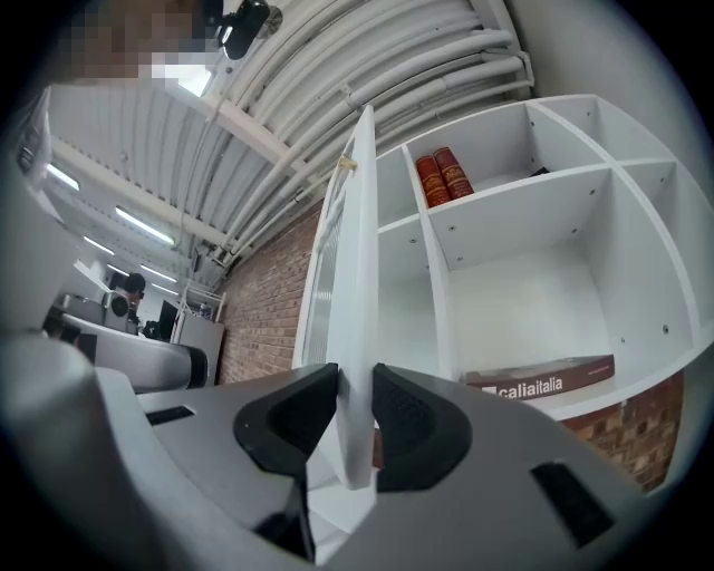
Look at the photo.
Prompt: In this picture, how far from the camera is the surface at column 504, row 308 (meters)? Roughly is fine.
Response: 0.33m

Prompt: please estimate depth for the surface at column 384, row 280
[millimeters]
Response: 512mm

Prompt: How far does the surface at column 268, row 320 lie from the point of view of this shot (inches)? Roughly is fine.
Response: 45in

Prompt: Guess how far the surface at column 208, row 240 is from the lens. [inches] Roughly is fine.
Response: 86in

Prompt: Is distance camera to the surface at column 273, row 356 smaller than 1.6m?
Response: yes

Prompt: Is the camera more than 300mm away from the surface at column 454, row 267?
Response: yes

